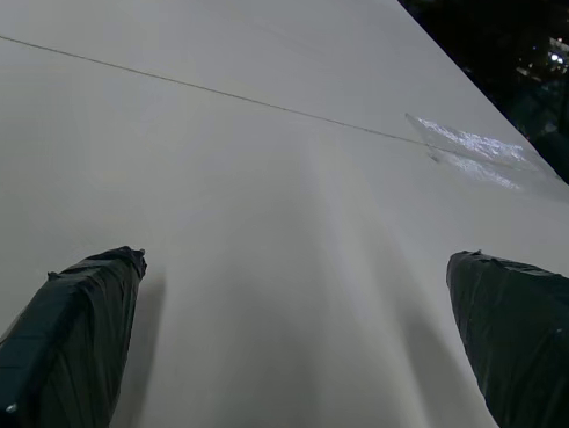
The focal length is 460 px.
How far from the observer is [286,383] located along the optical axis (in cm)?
11.7

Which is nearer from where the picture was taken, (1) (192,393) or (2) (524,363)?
(2) (524,363)

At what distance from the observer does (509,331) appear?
0.080 meters

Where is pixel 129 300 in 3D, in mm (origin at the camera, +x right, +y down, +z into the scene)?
(-31, 17, 88)

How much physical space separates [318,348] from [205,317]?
0.033 metres

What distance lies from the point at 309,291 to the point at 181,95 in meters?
0.123

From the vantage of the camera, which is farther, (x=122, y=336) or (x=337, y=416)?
(x=337, y=416)

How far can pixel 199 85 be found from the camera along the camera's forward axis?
232 mm

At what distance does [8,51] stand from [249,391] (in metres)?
0.182

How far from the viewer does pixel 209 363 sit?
0.112 metres

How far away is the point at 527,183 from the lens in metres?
0.306

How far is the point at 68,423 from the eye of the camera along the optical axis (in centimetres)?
6.0

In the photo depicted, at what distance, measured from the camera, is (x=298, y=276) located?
15.1 centimetres

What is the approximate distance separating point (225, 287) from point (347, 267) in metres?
0.049

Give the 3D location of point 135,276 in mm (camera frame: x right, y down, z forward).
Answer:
(-31, 13, 92)

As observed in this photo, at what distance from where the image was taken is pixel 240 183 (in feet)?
0.587

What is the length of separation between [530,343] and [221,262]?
0.088 metres

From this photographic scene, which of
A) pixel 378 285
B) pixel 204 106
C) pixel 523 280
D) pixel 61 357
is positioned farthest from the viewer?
pixel 204 106

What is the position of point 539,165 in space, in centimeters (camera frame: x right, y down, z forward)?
(18.3, -3.5, 34.5)

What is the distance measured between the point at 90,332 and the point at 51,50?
7.33 inches

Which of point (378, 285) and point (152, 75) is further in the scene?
point (152, 75)

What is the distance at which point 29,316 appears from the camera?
0.063 meters

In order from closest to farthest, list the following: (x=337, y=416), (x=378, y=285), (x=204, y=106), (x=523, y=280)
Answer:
(x=523, y=280), (x=337, y=416), (x=378, y=285), (x=204, y=106)
